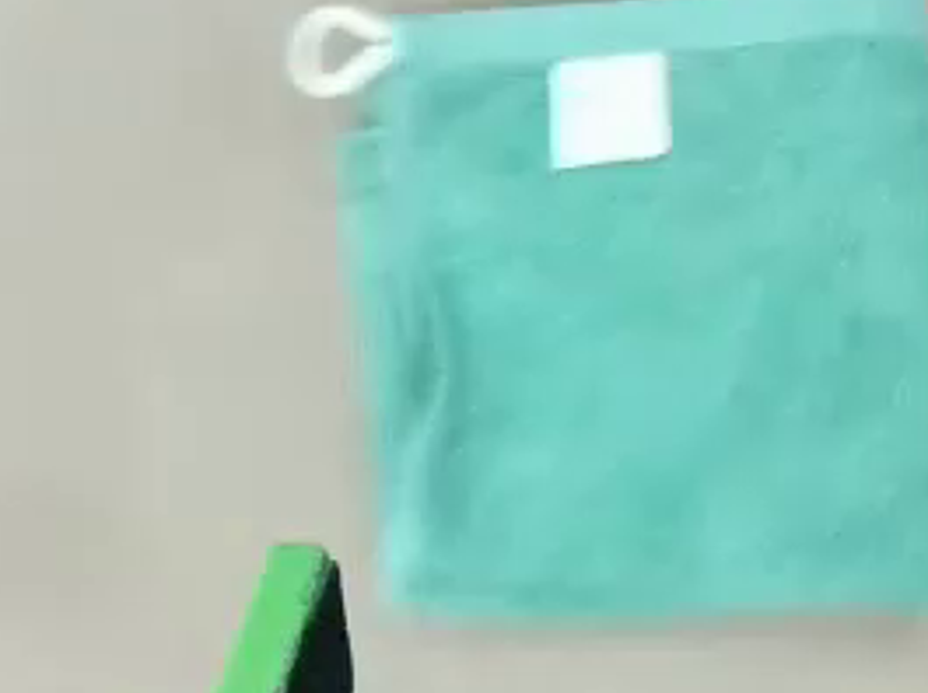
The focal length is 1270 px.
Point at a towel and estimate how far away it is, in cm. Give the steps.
Location: (670, 316)
Opposite edges: (615, 2), (659, 616)
Apparent size = √((659 − 615)² + (616 − 2)²) = 616 px
Real size ≈ 17.7 cm
Distance from the camera = focal length × real size / apparent size = 1270 × 17.7 / 616 = 36.5 cm
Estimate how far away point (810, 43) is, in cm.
34.9
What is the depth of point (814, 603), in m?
0.342
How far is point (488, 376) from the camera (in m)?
0.362
